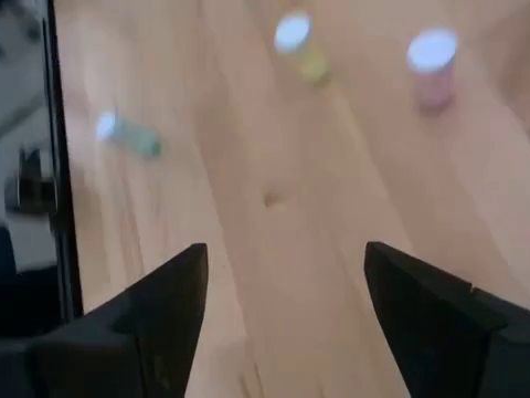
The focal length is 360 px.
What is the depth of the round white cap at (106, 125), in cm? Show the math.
Physical size ~ 2.6 cm
Edge pixels: (104, 139), (109, 112)
Apparent size = sqrt((109 - 104)**2 + (139 - 112)**2) = 27 px
Depth = focal length * physical size / apparent size = 360 * 2.6 / 27 = 34.7 cm
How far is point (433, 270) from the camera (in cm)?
8.6
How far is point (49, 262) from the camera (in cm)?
41.3
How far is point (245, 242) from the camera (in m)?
0.302
